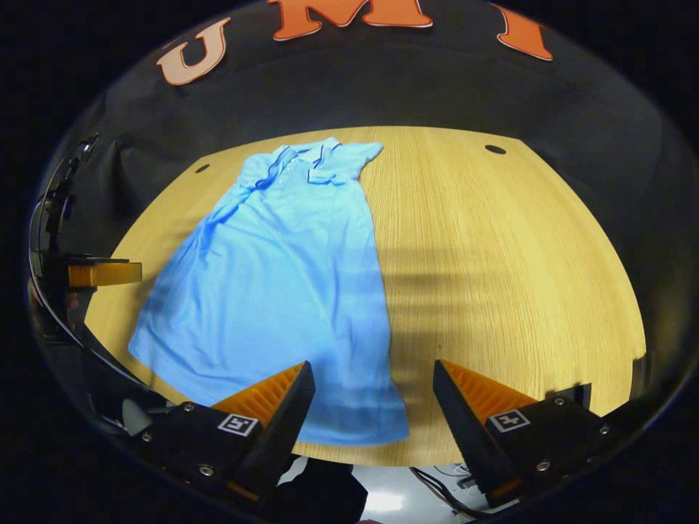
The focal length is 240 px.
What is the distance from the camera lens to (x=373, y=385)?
159mm

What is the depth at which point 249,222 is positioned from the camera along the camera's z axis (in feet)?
1.020

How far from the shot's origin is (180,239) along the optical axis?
1.096 ft

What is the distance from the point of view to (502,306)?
186 millimetres

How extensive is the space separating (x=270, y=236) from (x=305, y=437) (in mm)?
256

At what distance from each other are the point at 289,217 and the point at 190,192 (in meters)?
0.388

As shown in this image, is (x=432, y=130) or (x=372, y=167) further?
(x=432, y=130)

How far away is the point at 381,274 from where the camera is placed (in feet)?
0.755

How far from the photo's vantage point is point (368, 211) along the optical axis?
288 millimetres

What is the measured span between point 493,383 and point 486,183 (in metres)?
0.349

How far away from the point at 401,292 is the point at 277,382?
0.145 meters

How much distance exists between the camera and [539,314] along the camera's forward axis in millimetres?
169

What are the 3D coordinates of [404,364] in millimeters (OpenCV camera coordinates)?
(44, 95, 170)

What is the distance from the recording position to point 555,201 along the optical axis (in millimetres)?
267

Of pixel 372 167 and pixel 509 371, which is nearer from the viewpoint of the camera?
pixel 509 371

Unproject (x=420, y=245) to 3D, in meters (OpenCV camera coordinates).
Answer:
(0.078, -0.021, 0.249)
